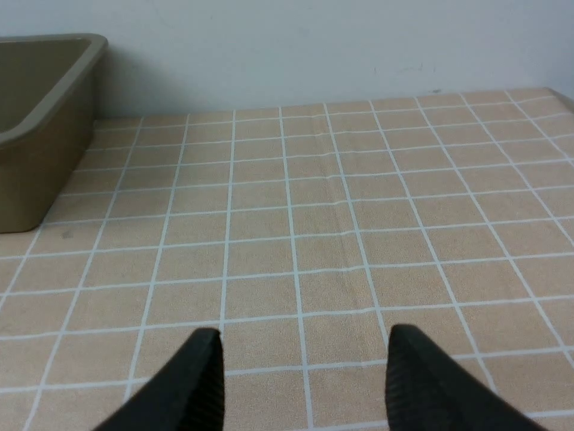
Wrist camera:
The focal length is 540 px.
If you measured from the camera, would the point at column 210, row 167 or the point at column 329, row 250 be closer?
point at column 329, row 250
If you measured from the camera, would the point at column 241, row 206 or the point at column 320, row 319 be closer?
point at column 320, row 319
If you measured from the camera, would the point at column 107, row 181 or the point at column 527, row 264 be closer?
point at column 527, row 264
